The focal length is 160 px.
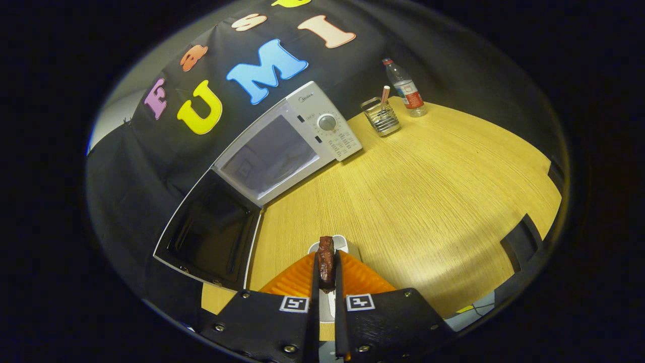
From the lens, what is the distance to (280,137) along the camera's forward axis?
385 mm

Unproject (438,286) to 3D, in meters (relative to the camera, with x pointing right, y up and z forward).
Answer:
(0.134, -0.137, 0.128)

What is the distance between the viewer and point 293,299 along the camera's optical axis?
6.5cm

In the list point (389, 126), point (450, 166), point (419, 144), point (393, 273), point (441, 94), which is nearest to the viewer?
point (393, 273)

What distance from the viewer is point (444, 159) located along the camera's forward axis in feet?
0.797

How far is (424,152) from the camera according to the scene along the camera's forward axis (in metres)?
0.285

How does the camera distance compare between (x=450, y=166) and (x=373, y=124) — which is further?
(x=373, y=124)

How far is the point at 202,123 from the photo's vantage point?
2.059 ft

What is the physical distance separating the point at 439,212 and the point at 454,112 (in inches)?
13.06

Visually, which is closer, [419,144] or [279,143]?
[419,144]

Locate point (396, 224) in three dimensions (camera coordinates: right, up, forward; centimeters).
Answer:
(10.6, -6.3, 23.0)

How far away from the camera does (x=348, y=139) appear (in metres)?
0.376

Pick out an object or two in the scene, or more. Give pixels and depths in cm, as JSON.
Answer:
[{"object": "bench", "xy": [428, 201], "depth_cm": 21.8}, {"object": "microwave", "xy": [281, 150], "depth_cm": 42.2}]

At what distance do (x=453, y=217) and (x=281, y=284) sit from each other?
225mm

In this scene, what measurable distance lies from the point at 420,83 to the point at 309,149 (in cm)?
60.0

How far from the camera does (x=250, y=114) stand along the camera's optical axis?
0.659 meters

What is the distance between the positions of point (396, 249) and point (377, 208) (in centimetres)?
9.1

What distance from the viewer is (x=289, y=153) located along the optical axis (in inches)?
17.01
